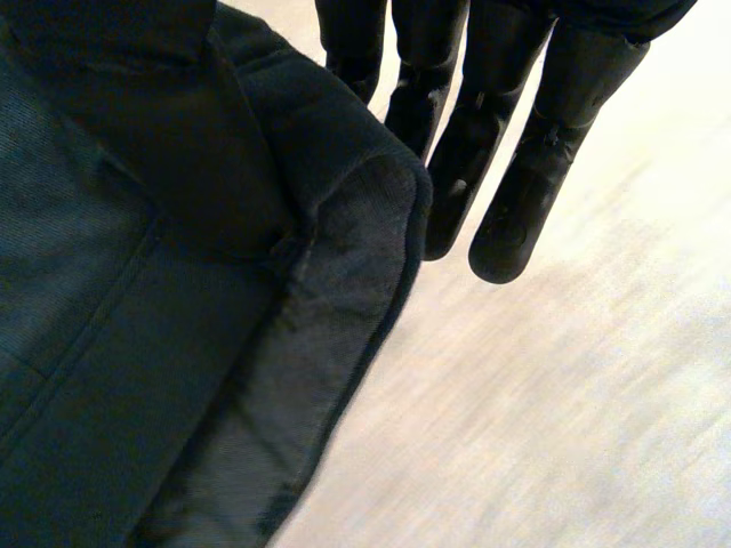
Between the spot at pixel <620, 466> and the spot at pixel <653, 125>, the one lying at greater depth is the spot at pixel <653, 125>.
The real-world distance between the spot at pixel <620, 466> and the spot at pixel <552, 225> is approximately 274 mm.
The 3D distance between the spot at pixel <535, 425> and the spot at pixel <653, 125> comes to 396 mm.
The direct distance between the spot at pixel <577, 410> and the spot at pixel <627, 211> works out to 241 mm.
The spot at pixel <577, 348> sits 503 mm from the camera.
The spot at pixel <535, 425> has a depth from the camera of 491 mm.
